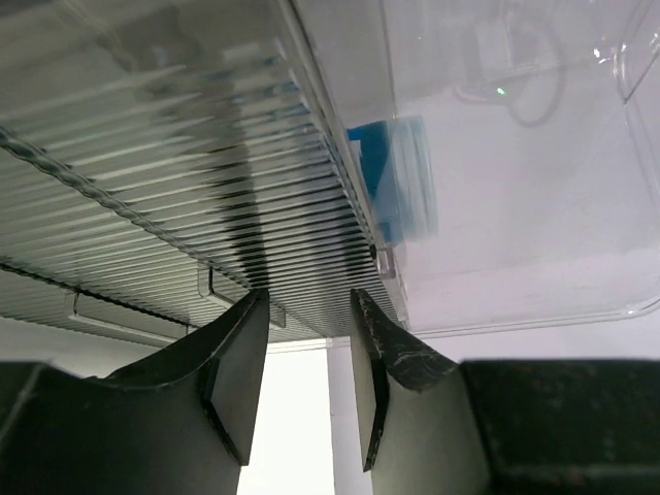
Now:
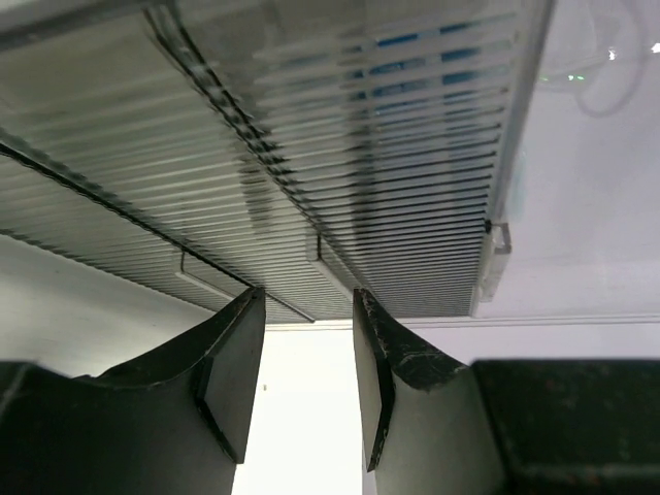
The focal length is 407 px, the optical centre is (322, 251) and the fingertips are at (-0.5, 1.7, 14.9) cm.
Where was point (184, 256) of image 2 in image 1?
[77, 297]
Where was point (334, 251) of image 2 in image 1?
[233, 282]
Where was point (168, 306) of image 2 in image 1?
[88, 343]
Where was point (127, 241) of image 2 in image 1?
[9, 288]
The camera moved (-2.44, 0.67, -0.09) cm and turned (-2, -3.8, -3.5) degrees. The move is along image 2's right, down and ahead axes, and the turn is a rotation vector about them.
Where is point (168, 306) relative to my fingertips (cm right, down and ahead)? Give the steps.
Match in image 1: (88, 343)
Lens distortion: small
Without the rotation = (88, 343) rotated by (2, 3.8, 3.5) degrees = (120, 312)
Shift in x = 120 - 168 = -48 px
Pixels from centre = 120 - 322 = -202 px
Depth = (focal length * move right - pixels from centre * move ahead) / shift = (407 * (-2.44) - (-202) * (-0.09)) / (-48) = (-993.08 - 18.18) / (-48) = -1011.26 / (-48) = 21.1 cm
Right of the camera = (x - centre x) * depth / focal length = (168 - 322) * 21.1 / 407 = -8.0 cm
Down from the camera = (y - centre y) * depth / focal length = (306 - 251) * 21.1 / 407 = 2.9 cm
Offset = (right, down, depth) - fingertips = (-8.0, 2.9, 21.1) - (-0.5, 1.7, 14.9) = (-7.5, 1.2, 6.2) cm
Between the fingers? no
